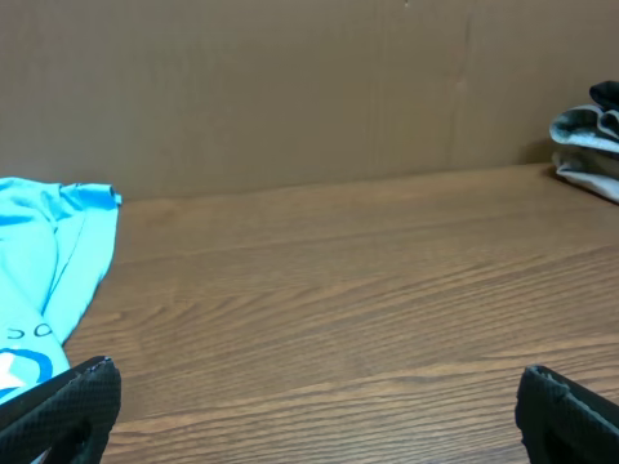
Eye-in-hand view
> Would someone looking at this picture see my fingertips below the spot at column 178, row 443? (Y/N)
N
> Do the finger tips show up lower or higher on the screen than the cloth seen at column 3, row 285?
lower
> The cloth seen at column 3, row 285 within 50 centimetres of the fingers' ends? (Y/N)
Y
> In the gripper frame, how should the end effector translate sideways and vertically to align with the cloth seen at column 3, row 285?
28.4 centimetres to the left, then 13.3 centimetres down
